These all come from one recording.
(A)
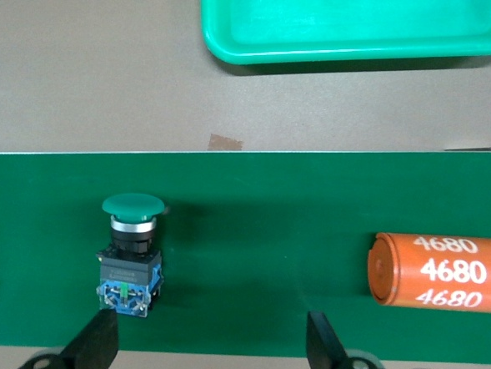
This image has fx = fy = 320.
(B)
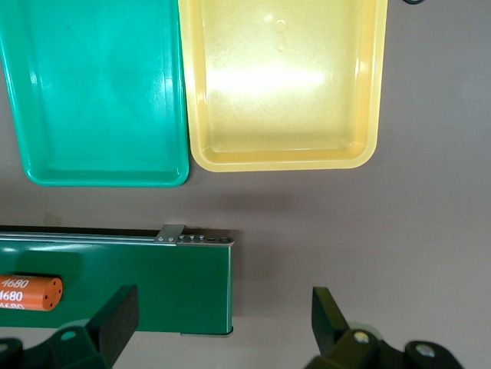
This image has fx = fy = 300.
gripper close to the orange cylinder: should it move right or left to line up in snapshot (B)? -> Left.
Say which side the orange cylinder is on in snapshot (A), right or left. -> Right.
